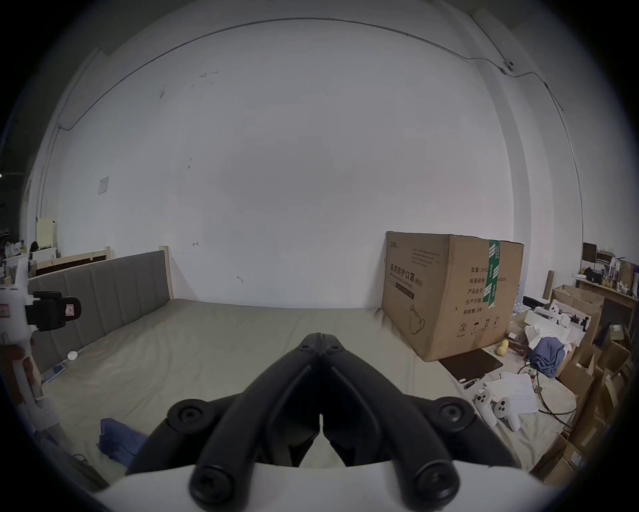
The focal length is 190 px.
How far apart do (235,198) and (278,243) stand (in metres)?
0.396

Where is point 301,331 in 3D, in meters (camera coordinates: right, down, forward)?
(-0.085, 0.359, 0.861)

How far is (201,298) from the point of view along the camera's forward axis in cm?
115.3

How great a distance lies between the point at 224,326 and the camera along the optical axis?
2.763 feet

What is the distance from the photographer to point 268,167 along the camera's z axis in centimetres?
106.1

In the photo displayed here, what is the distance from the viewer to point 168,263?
1.104 metres

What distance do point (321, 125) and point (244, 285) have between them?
3.750 feet

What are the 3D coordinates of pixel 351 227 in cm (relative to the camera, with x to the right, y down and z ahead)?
(19.9, -17.5, 112.5)

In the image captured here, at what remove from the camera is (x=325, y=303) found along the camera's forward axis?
118.0 cm

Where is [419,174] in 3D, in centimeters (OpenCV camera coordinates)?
(66.8, -54.6, 107.7)

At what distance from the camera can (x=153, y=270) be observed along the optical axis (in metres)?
0.920

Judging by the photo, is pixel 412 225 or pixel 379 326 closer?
pixel 379 326

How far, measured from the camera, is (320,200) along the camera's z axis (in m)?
1.098

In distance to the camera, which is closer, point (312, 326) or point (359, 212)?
point (312, 326)

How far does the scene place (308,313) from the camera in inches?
42.57

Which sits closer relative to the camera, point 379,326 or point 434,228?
point 379,326

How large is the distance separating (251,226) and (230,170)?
397 millimetres

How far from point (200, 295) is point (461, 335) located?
4.971 feet

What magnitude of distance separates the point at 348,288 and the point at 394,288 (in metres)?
0.298

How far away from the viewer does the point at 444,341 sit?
1.911 feet

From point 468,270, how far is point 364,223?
2.238ft
